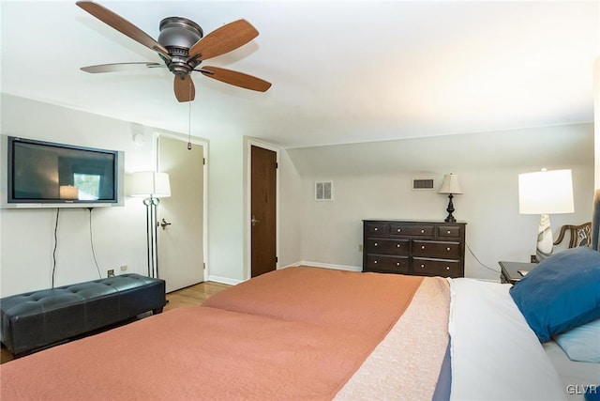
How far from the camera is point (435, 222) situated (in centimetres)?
427

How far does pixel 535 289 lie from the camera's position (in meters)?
1.39

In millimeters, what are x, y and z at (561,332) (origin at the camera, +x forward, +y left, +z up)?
(1207, -1080, -547)

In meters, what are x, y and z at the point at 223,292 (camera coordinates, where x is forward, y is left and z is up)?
(1.94, 0.51, -0.61)

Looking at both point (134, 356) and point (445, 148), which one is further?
point (445, 148)

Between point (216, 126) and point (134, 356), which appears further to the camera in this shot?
point (216, 126)

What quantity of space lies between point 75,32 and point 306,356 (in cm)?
209

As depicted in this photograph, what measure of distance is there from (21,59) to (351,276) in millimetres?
2802

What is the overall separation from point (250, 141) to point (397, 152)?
2255 millimetres

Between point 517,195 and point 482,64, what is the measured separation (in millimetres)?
3070

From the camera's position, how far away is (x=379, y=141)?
4438 millimetres

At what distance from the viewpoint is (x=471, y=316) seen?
1.32 m

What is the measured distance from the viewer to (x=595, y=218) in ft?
5.00

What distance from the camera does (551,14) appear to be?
147 cm

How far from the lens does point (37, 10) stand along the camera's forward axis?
58.1 inches

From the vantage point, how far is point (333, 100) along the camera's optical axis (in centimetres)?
269

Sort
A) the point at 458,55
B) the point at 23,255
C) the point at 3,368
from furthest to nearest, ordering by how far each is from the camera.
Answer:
the point at 23,255
the point at 458,55
the point at 3,368

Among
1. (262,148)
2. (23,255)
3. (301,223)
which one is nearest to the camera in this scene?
(23,255)

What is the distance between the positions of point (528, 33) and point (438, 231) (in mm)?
3036

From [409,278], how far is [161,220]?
3.12 meters

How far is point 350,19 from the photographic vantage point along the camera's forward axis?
150 cm

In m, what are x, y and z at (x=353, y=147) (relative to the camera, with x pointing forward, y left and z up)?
(4.65, -0.86, 0.84)

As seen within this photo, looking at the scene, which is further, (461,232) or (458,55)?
(461,232)
